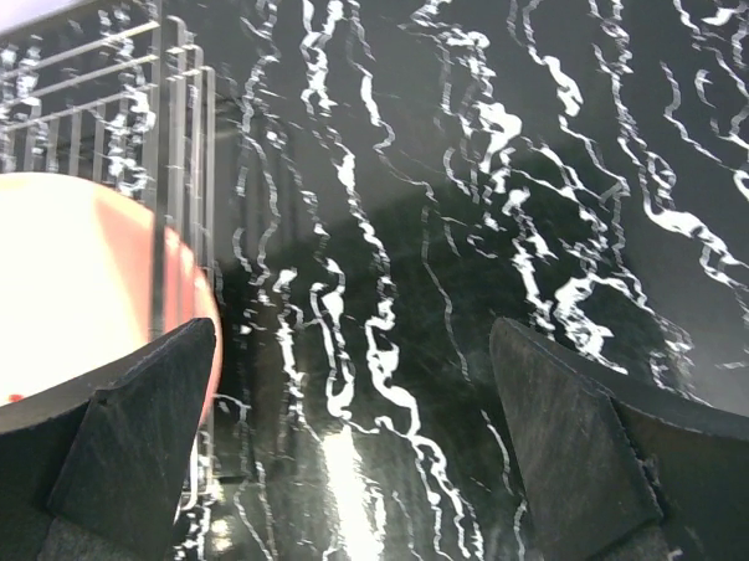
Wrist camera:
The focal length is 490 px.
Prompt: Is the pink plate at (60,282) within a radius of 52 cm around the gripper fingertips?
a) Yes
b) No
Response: a

